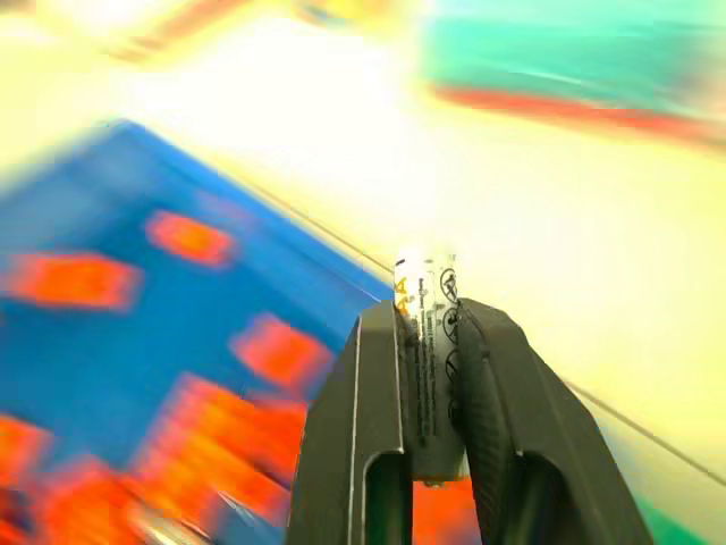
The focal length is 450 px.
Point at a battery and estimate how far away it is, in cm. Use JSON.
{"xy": [424, 275], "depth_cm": 8.9}
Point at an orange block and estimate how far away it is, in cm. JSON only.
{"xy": [185, 237], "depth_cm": 29.0}
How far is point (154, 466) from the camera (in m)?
0.200
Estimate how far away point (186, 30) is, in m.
0.465
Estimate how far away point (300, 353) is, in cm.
22.9
